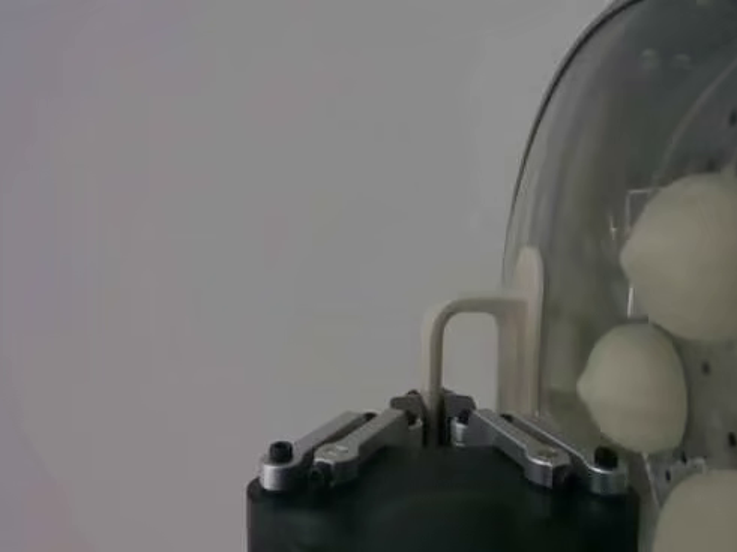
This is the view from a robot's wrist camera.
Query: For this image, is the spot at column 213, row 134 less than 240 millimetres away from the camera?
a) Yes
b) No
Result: b)
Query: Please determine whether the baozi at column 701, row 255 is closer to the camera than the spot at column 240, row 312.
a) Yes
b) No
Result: a)
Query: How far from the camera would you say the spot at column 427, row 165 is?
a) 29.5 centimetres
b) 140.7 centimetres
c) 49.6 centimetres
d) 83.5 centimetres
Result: c)
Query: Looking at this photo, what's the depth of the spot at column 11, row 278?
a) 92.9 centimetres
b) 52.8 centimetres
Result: b)
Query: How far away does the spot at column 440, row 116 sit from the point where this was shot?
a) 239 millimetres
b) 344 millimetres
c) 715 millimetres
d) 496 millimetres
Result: d)
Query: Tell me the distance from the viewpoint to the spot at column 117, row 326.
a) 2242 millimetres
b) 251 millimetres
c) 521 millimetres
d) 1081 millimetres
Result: c)
